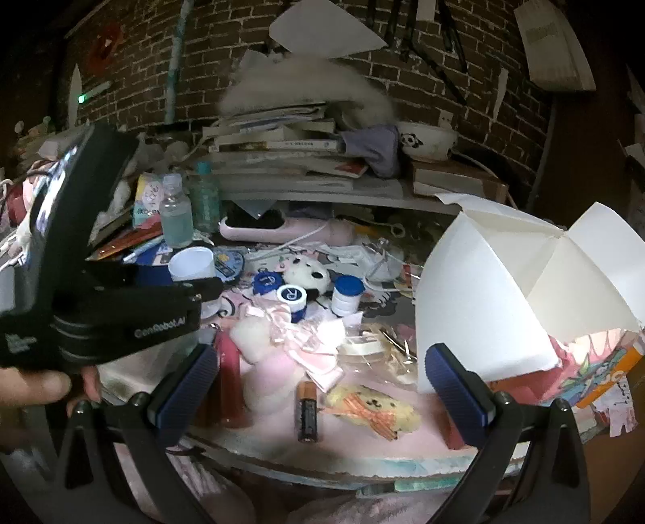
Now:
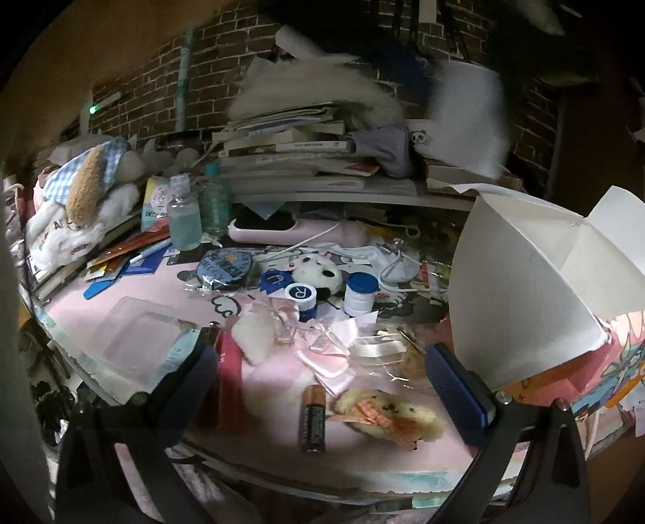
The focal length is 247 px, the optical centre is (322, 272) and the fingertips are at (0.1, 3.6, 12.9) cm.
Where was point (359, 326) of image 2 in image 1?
[346, 326]
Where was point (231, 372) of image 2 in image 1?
[230, 371]
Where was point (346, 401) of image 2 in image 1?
[335, 396]
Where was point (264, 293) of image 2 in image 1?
[258, 295]
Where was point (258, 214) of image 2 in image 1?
[249, 213]
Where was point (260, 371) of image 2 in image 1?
[256, 369]
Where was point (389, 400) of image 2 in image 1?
[372, 395]
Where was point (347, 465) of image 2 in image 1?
[336, 453]
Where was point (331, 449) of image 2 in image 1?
[323, 439]
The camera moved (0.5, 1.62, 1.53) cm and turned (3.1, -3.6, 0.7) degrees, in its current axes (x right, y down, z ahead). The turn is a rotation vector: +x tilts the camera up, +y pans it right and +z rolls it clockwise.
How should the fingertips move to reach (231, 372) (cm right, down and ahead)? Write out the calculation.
Same point in image 1: (230, 371)
Lens distortion: large, but it mostly cancels out here
Corrected for the turn = (230, 371) rotated by (-3.1, 3.6, -0.7) degrees = (247, 386)
Shift in x = 247 - 231 = 16 px
Pixels from centre = 247 - 322 = -75 px
Depth = (focal length · move right - pixels from centre · move ahead) / shift = (247 · 0.5 - (-75) · 1.53) / 16 = (123.5 - (-114.75)) / 16 = 238.25 / 16 = 14.9 cm
Right of the camera ≈ -6.1 cm
Down from the camera ≈ 6.7 cm
From the fingertips = (right, down, depth) - fingertips = (-6.1, 6.7, 14.9) - (0.1, 3.6, 12.9) = (-6.2, 3.1, 2.0) cm
Is that point where the fingertips would close? no
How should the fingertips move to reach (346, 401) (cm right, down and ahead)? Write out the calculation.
Same point in image 1: (335, 396)
Lens distortion: large, but it mostly cancels out here
Corrected for the turn = (335, 396) rotated by (-3.1, 3.6, -0.7) degrees = (353, 414)
Shift in y = 414 - 401 = 13 px
Pixels from centre = 414 - 272 = 142 px
Depth = (focal length · move down - pixels from centre · move ahead) / shift = (247 · 1.62 - 142 · 1.53) / 13 = (400.14 - 217.26) / 13 = 182.88 / 13 = 14.1 cm
Right of the camera ≈ 1.5 cm
Down from the camera ≈ 8.1 cm
From the fingertips = (right, down, depth) - fingertips = (1.5, 8.1, 14.1) - (0.1, 3.6, 12.9) = (1.4, 4.5, 1.2) cm
Is that point where the fingertips would close? no
